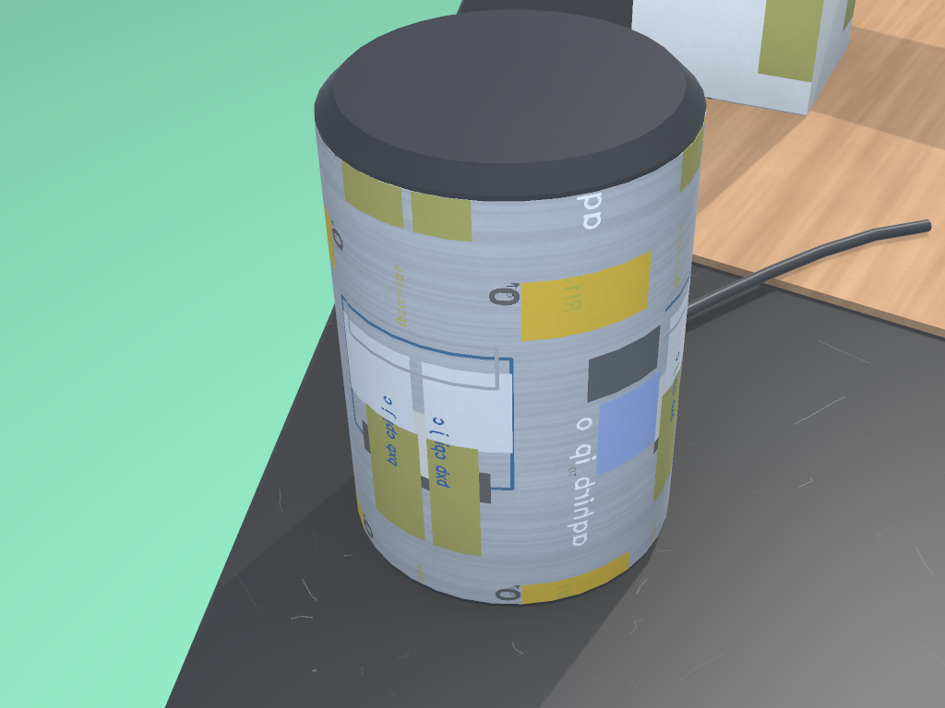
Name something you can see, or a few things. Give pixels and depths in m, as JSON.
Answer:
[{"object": "can", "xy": [511, 294], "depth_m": 0.221}]

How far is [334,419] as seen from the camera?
1.078ft

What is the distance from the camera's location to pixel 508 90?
0.232m

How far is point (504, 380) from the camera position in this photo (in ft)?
0.765

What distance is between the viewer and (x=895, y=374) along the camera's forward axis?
338mm

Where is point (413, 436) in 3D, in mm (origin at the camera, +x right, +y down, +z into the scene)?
(-12, 16, 249)

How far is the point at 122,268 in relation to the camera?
4.873ft

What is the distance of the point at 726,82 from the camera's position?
458 millimetres

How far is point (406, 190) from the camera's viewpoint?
21.4 centimetres

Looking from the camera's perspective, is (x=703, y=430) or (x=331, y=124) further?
(x=703, y=430)

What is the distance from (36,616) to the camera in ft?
3.484

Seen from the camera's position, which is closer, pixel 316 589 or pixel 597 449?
pixel 597 449

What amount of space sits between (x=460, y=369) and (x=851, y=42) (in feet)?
1.095

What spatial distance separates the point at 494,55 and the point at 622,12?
313 mm

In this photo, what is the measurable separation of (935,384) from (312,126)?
150.6 cm

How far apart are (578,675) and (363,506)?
0.061 m

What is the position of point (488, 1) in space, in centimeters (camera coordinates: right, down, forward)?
(0.7, -15.5, 55.2)
